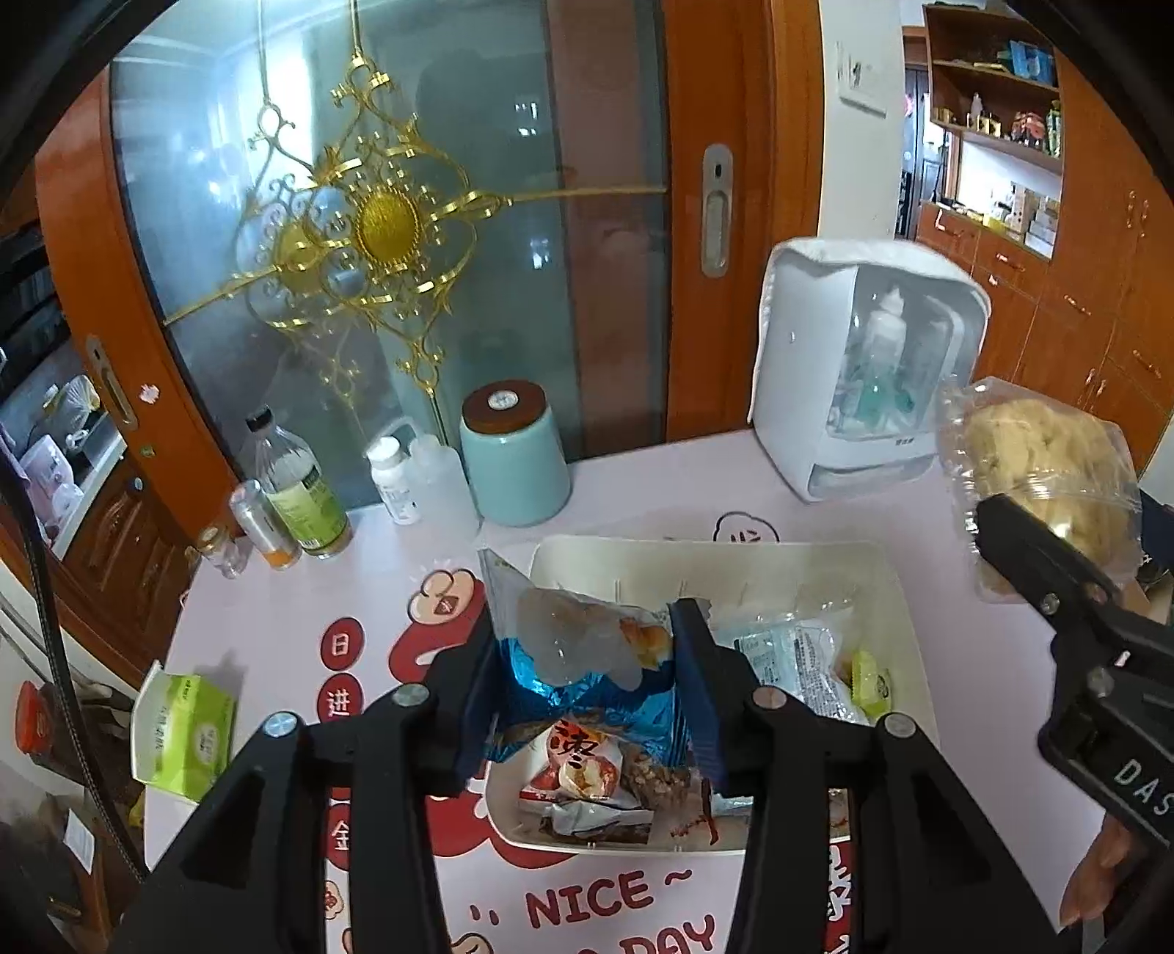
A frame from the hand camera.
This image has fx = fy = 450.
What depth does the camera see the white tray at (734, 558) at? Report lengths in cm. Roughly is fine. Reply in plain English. In camera coordinates, the white tray at (734, 558) has a depth of 36cm.
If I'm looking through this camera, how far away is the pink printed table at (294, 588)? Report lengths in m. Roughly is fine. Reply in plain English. From where the picture was taken, the pink printed table at (294, 588) is about 0.45m away.
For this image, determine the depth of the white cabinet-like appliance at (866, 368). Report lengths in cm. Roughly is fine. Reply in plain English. The white cabinet-like appliance at (866, 368) lies at roughly 39cm from the camera.
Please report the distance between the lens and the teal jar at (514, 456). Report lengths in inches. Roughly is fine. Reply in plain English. Looking through the camera, the teal jar at (514, 456) is about 17in away.
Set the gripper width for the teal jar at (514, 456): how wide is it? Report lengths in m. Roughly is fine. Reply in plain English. In reality, the teal jar at (514, 456) is 0.10m wide.
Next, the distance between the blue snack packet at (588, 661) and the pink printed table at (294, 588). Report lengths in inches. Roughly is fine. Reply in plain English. The blue snack packet at (588, 661) and the pink printed table at (294, 588) sit about 20in from each other.
